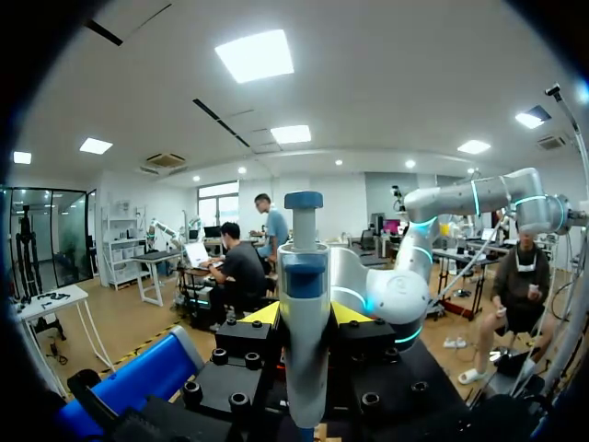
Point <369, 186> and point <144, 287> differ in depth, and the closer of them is point <144, 287>.
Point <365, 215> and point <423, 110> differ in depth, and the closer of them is point <423, 110>.
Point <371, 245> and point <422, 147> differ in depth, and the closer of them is point <422, 147>.
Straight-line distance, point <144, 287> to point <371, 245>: 5.47 meters.
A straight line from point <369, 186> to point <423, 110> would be 3.36 meters long.
